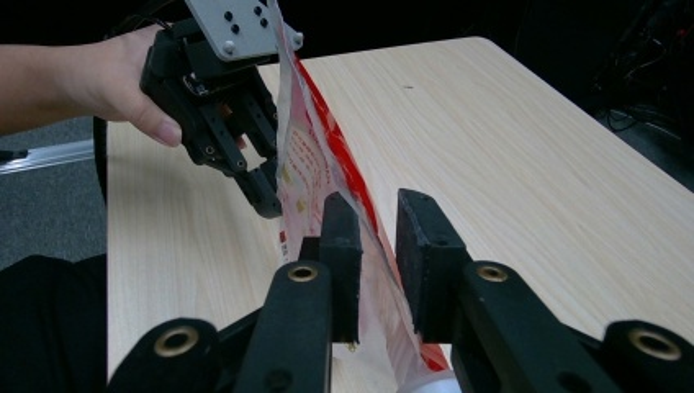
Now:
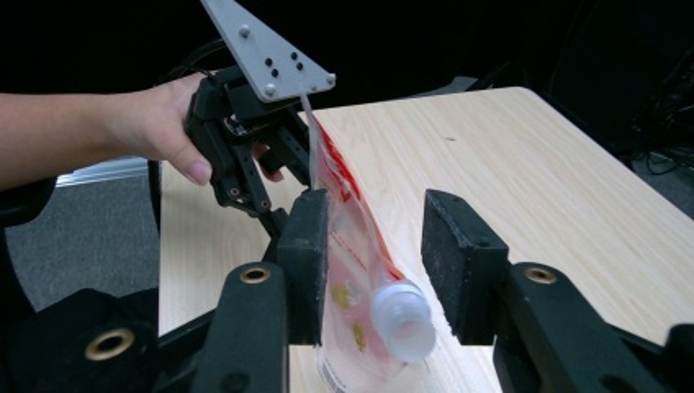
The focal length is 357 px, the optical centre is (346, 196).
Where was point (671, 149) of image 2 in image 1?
[631, 107]
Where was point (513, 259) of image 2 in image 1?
[469, 195]
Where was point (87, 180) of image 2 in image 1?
[43, 164]
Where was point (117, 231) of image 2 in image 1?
[80, 214]
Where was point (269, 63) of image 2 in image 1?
moved
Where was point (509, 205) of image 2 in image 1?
[466, 146]
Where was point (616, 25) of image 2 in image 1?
out of view
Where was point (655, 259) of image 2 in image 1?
[603, 189]
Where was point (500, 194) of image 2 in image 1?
[457, 136]
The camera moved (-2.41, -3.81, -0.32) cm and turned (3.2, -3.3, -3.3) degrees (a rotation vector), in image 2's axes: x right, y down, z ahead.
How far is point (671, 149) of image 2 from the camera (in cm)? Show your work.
In image 1: (631, 107)
Lens distortion: small
With the camera's turn undone = (631, 107) rotated by (-3.2, 3.3, 3.3) degrees = (667, 142)
Disparity in y = 142 − 149 = -7 px, too small to triangulate
Estimated depth ≈ 154.3 cm
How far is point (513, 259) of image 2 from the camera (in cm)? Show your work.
In image 1: (469, 195)
Lens distortion: small
With the camera's turn undone = (469, 195) rotated by (-3.2, 3.3, 3.3) degrees = (492, 223)
Disparity in y = 223 − 259 = -36 px
Pixels from centre = 223 − 196 = 27 px
Depth = (focal length × move down − pixels from centre × move ahead) ÷ disparity = (357 × (-3.81) − 27 × (-0.32)) ÷ (-36) = (-1360.17 − (-8.64)) ÷ (-36) = -1351.53 ÷ (-36) = 37.5 cm
